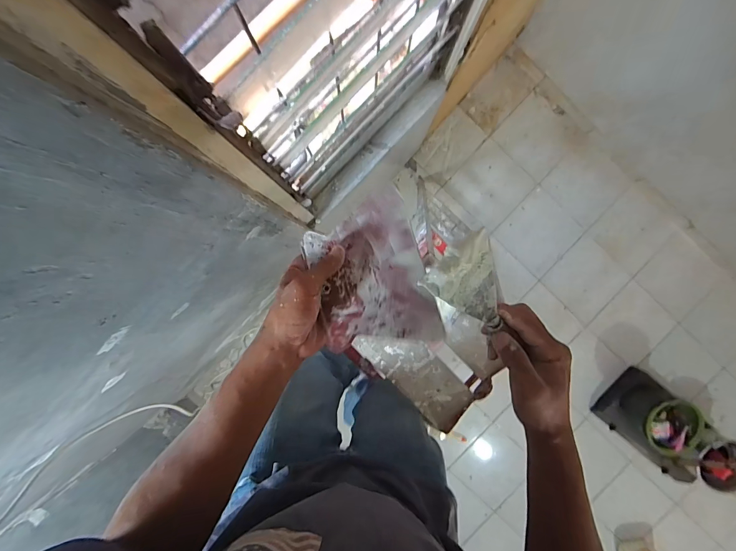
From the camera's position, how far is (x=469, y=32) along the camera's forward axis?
1.00 m

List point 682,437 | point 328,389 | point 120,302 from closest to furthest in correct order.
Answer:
point 120,302 → point 328,389 → point 682,437

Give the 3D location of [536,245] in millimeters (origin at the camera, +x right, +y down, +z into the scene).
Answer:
(999, -175, 2119)

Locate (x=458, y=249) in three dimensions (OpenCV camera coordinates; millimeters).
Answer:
(76, -22, 302)

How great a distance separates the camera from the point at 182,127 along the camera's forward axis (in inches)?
14.10

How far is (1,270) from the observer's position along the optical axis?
28.4 cm

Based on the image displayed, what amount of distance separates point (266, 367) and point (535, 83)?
2.32 m

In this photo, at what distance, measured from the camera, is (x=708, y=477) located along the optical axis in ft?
6.09

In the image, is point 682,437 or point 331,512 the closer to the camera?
point 331,512

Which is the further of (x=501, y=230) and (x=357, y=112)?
(x=501, y=230)

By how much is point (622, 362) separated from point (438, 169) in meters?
1.53

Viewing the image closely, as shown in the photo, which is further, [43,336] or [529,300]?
[529,300]

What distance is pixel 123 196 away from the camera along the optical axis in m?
0.34

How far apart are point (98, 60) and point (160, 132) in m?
0.09

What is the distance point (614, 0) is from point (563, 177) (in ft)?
2.62

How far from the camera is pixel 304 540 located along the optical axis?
303mm

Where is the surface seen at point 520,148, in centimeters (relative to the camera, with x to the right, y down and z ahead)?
(88.1, -73.7, 206.6)

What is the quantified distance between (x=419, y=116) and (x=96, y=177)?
3.855 ft

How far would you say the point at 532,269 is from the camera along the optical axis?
2136 millimetres

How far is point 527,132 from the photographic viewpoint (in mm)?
2019

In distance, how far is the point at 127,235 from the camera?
1.277 feet

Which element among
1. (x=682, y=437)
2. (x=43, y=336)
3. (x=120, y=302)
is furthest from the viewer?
(x=682, y=437)

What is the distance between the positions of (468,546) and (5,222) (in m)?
2.58
